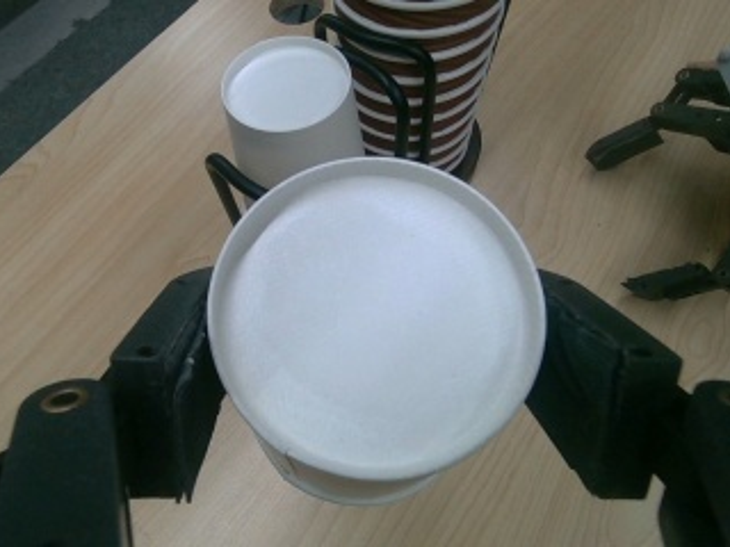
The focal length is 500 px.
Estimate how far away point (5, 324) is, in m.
0.33
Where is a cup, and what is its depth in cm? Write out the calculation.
Pixel: (286, 87)
Edges: (229, 121), (352, 97)
Apparent span = sqrt((352 - 229)^2 + (121 - 97)^2) = 125 px
Actual span: about 5.0 cm
Distance = focal length * actual span / apparent span = 500 * 5.0 / 125 = 20.0 cm
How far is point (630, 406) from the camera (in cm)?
6.8
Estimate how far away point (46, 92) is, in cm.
123.5
